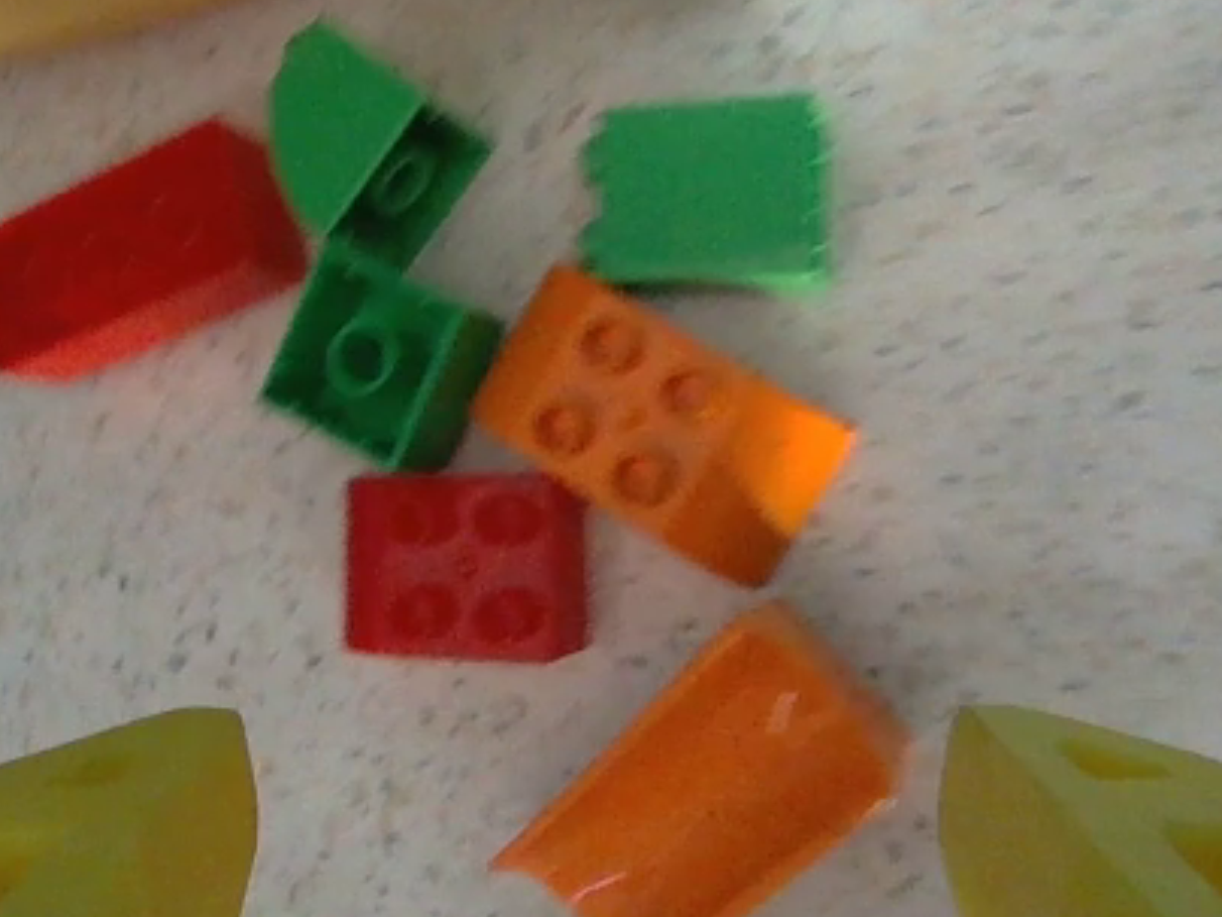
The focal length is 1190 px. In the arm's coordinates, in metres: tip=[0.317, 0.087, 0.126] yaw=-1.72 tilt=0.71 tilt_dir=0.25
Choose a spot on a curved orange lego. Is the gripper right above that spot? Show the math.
Curved orange lego: at (709, 800)
Where the gripper would land: (779, 666)
Error right in the image: about -0.012 m
Error up in the image: about -0.020 m
Image right, in the arm's axes = (cos(yaw), sin(yaw)) = (cos(-1.72), sin(-1.72)) = (-0.149, -0.989)
Image up, in the arm's axes = (-sin(yaw), cos(yaw)) = (0.989, -0.149)
Move = error right * image right + error up * image up = -0.012 * (-0.149, -0.989) + (-0.020) * (0.989, -0.149) = (-0.018, 0.015) m
Target = tip + move = (0.317, 0.087) + (-0.018, 0.015) = (0.299, 0.102) m
Length of the move = sqrt((-0.018)^2 + 0.015^2) = 0.023 m
Lined up (within 0.02 m)? 0.023 >= 0.02, so no
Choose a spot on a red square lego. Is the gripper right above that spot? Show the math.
Red square lego: at (467, 567)
Where the gripper would land: (779, 666)
Error right in the image: about -0.054 m
Error up in the image: about 0.015 m
Image right, in the arm's axes = (cos(yaw), sin(yaw)) = (cos(-1.72), sin(-1.72)) = (-0.149, -0.989)
Image up, in the arm's axes = (-sin(yaw), cos(yaw)) = (0.989, -0.149)
Move = error right * image right + error up * image up = -0.054 * (-0.149, -0.989) + 0.015 * (0.989, -0.149) = (0.023, 0.051) m
Target = tip + move = (0.317, 0.087) + (0.023, 0.051) = (0.340, 0.138) m
Length of the move = sqrt(0.023^2 + 0.051^2) = 0.056 m
Lined up (within 0.02 m)? 0.056 >= 0.02, so no
